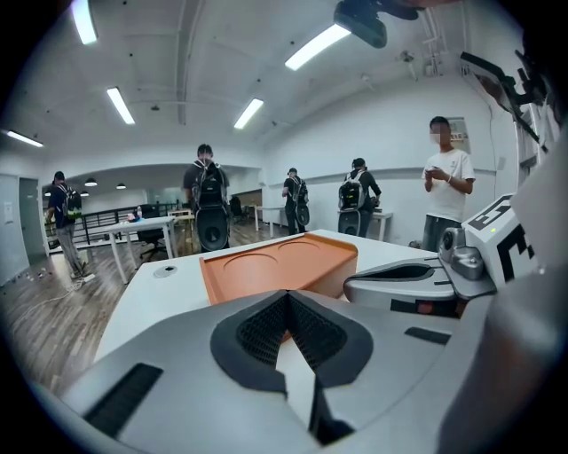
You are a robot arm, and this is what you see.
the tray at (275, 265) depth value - 19.0 cm
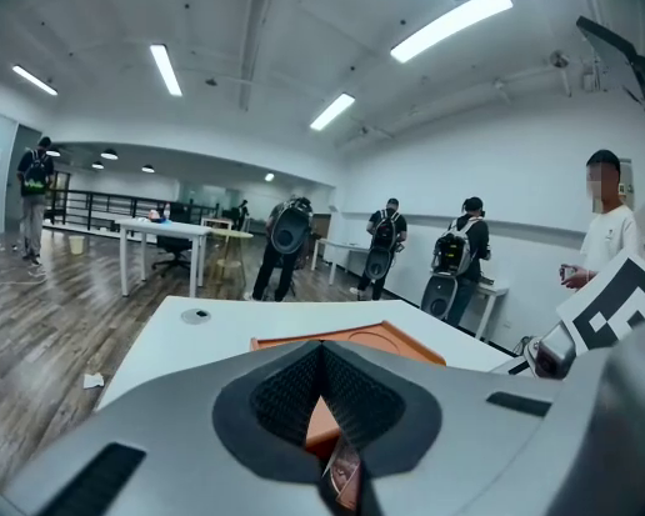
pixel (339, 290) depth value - 307.1 cm
